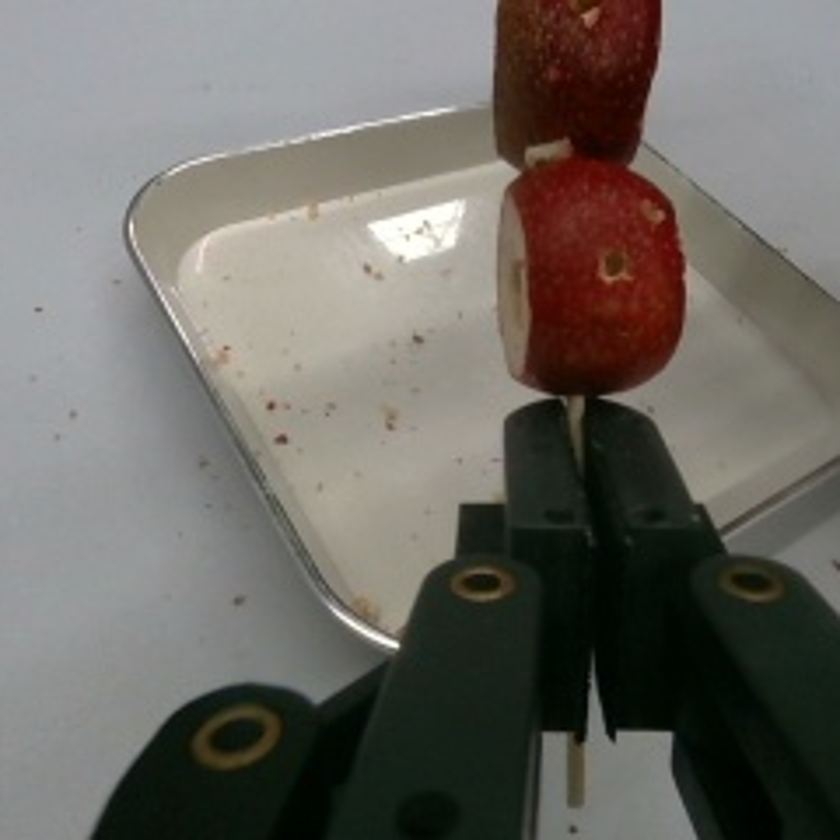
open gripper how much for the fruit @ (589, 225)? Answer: Width-wise, the fruit @ (589, 225) comes in at 2 centimetres.
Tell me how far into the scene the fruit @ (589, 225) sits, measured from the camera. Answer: From where the picture was taken, the fruit @ (589, 225) is about 9 centimetres away.
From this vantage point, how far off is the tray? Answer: The tray is at a depth of 20 centimetres.
